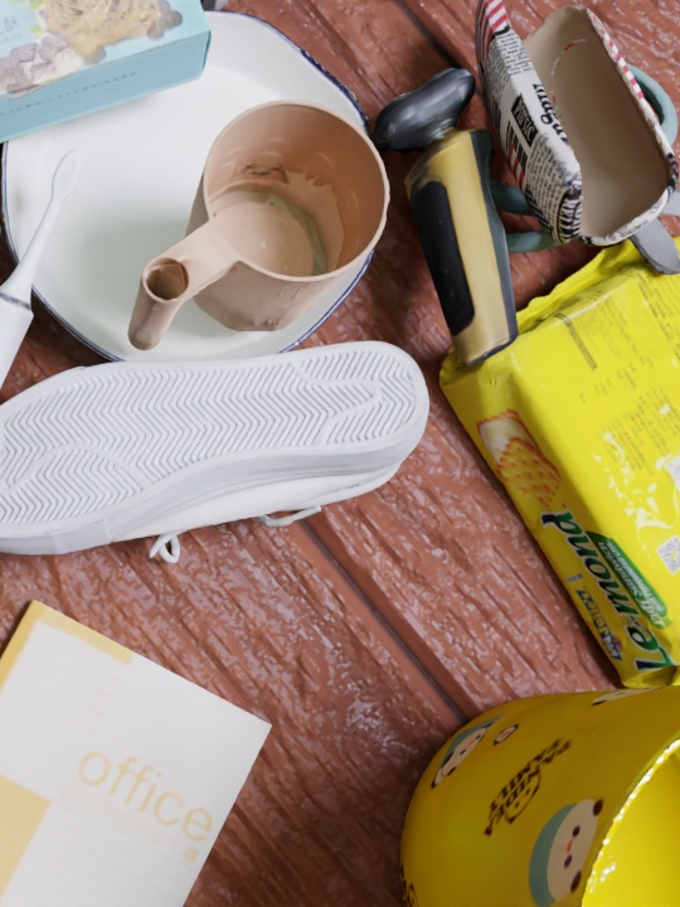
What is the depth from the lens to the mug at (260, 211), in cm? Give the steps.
Opposite edges: (286, 102), (151, 350)
Real size across the line of sight ~ 13.4 cm
Size in pixels = sqrt((286 - 151)**2 + (350 - 102)**2) = 282 px
Focal length ~ 1160 px
Depth = focal length * real size / size in pixels = 1160 * 13.4 / 282 = 55.1 cm
